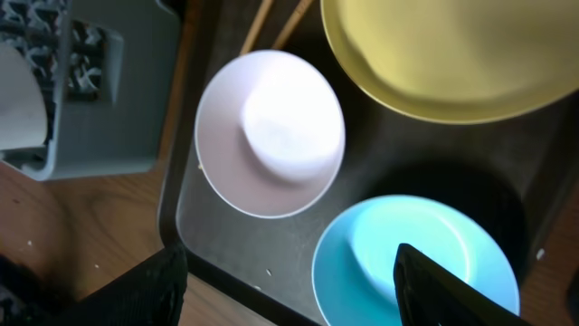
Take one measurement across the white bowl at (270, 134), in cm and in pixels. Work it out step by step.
True size ≈ 12.0 cm
Edge pixels: (269, 51), (269, 217)
Size in pixels = 217 − 51 = 166 px
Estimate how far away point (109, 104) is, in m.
0.25
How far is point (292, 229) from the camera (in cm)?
26.2
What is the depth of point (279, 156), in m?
0.26
